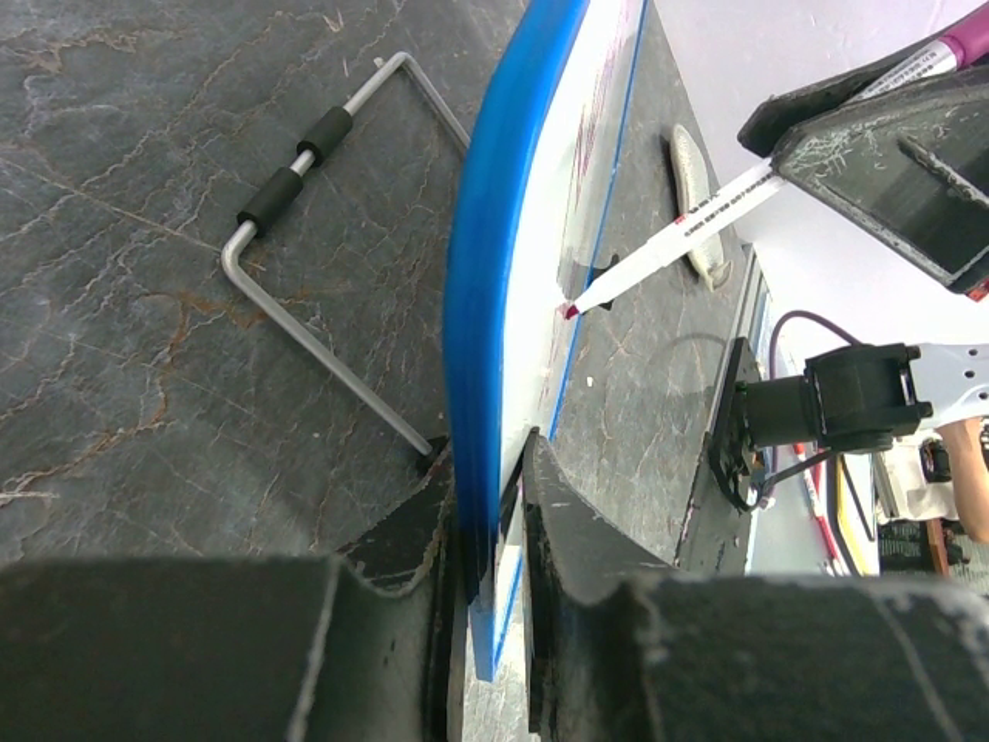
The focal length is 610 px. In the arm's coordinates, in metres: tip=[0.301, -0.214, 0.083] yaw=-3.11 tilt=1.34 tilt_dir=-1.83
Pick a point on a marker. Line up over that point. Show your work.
Marker: at (680, 248)
Spot straight below the gripper: (309, 484)
Gap right in the picture ≈ 0.046 m
Gap up in the picture ≈ 0.065 m
Picture right, in the arm's axes = (cos(yaw), sin(yaw)) = (cos(-3.11), sin(-3.11)) = (-1.000, -0.032)
Picture up, in the arm's axes = (-sin(yaw), cos(yaw)) = (0.032, -1.000)
Move = gap right × picture right + gap up × picture up = 0.046 × (-1.000, -0.032) + 0.065 × (0.032, -1.000) = (-0.044, -0.066) m
Goal = tip + move = (0.301, -0.214) + (-0.044, -0.066) = (0.257, -0.280) m
Distance to move = √((-0.044)² + (-0.066)²) = 0.079 m
Already lined up (within 0.02 m)? 0.079 ≥ 0.02, so no
